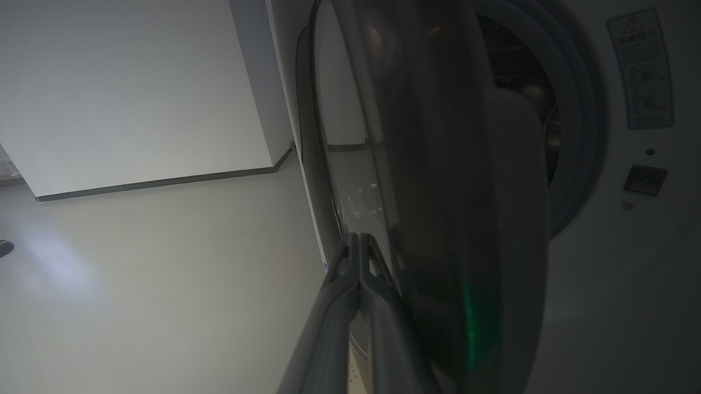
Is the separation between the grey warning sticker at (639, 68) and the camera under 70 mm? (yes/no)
no
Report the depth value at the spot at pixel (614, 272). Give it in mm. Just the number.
225
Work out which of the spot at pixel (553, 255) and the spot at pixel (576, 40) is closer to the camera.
spot at pixel (576, 40)
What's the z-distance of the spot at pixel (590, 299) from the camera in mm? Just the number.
243
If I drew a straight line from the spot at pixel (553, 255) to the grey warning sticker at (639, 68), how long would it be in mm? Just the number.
172
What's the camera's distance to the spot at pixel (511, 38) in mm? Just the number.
214
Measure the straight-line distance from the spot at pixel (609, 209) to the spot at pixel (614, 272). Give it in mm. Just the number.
58
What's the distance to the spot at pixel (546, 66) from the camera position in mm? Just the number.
205
